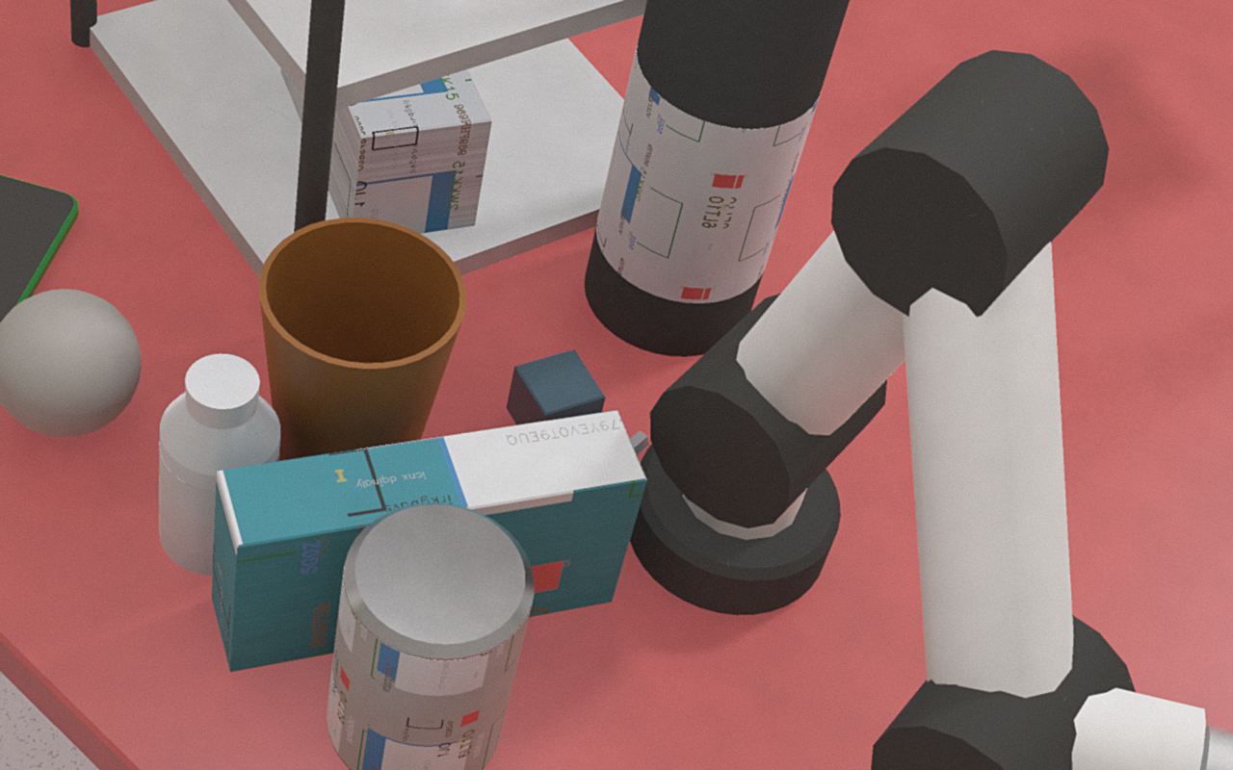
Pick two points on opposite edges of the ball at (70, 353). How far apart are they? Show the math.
Actual span: about 6.5 cm
Edges: (70, 290), (70, 436)
Span in pixels = 436 - 290 = 146 px
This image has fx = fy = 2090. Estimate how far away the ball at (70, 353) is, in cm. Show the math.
Distance = focal length * actual span / span in pixels = 2090 * 6.5 / 146 = 93.0 cm
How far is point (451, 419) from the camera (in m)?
1.00
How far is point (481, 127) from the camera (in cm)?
101.8
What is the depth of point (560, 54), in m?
1.17
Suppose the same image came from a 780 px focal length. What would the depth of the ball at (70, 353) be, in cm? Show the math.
Distance = focal length * actual span / span in pixels = 780 * 6.5 / 146 = 34.7 cm
